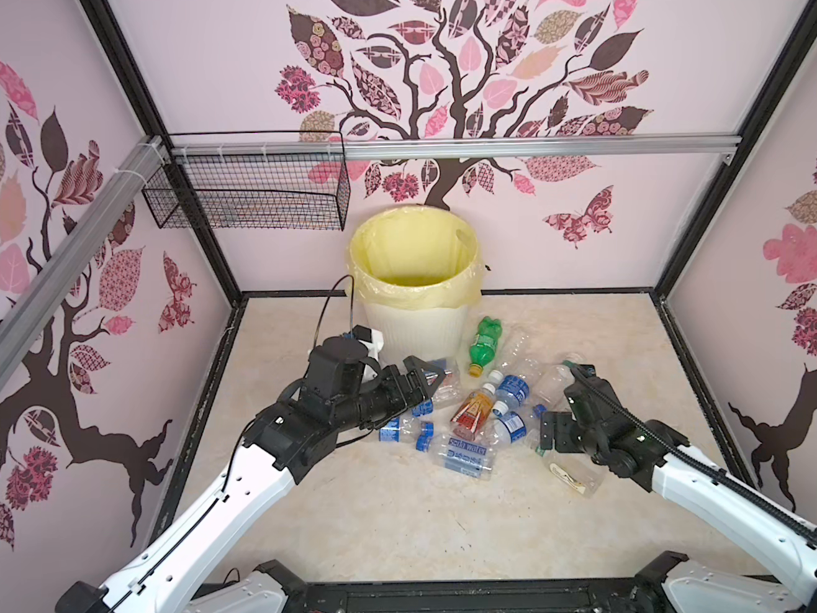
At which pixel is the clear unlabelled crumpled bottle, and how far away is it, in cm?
(517, 351), 105.2 cm
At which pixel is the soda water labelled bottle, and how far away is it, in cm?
(467, 458), 87.4 cm
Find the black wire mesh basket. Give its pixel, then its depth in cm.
(167, 215), 90.0 cm
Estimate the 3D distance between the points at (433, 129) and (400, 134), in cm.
7.1
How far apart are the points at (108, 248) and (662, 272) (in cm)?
128.7
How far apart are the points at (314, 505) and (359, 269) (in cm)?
46.9
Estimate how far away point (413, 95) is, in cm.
88.4
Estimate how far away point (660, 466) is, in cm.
54.7
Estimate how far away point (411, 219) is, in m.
1.00
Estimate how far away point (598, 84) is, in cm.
87.4
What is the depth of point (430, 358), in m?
1.03
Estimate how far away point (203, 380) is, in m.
1.11
